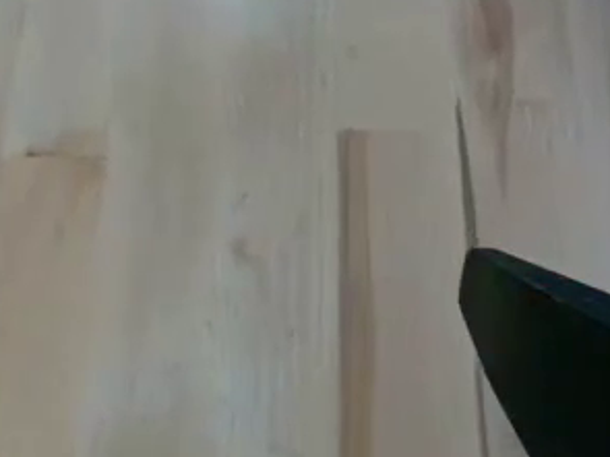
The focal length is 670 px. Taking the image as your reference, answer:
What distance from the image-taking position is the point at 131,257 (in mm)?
241

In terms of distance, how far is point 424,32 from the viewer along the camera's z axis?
27.1cm

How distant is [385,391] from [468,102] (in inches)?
4.34

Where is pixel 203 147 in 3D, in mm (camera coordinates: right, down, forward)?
(-39, -31, 254)

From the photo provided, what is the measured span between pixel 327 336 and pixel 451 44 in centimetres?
12.3

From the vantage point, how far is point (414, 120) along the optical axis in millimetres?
260

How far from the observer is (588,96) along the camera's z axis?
0.266 m

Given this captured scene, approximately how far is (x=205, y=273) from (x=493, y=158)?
112mm

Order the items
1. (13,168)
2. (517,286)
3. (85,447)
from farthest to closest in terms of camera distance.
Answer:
(13,168)
(85,447)
(517,286)

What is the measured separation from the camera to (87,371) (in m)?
0.229

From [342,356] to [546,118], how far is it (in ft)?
0.378

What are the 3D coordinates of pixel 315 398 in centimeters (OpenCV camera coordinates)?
(0.2, 5.6, 23.2)

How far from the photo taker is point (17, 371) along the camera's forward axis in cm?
22.8

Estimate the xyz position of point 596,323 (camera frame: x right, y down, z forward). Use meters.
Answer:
(0.033, 0.011, 0.088)

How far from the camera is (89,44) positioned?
0.263 m

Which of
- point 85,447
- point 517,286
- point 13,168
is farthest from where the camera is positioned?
point 13,168

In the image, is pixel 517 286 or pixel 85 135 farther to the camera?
pixel 85 135

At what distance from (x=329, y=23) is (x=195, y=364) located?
142 mm

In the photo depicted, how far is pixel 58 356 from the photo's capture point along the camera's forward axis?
230mm

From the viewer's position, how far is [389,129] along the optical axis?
25.9cm

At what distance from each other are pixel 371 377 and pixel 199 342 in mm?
58
